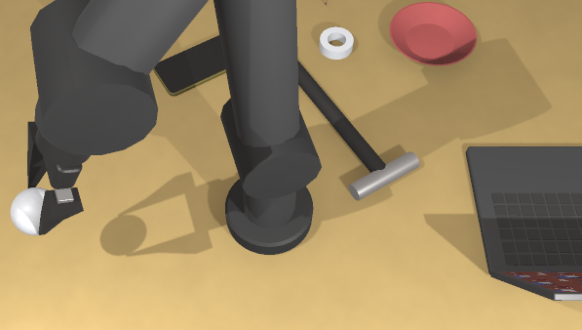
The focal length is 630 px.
Question: Which is at less depth: the plate near 433,33 or the hammer near 357,143? Format: JSON
Answer: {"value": "hammer"}

Question: Is the separation between the surface at 365,225 and the camera under 200 cm? Format: JSON
Answer: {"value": true}

Question: Need depth of the phone near 191,66 from the camera. Measure in centimeters. Format: JSON
Answer: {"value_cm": 106.1}

Question: How far do you reckon the hammer near 357,143 is from the phone near 191,66 in centimeters? Format: JSON
Answer: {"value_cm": 31.2}

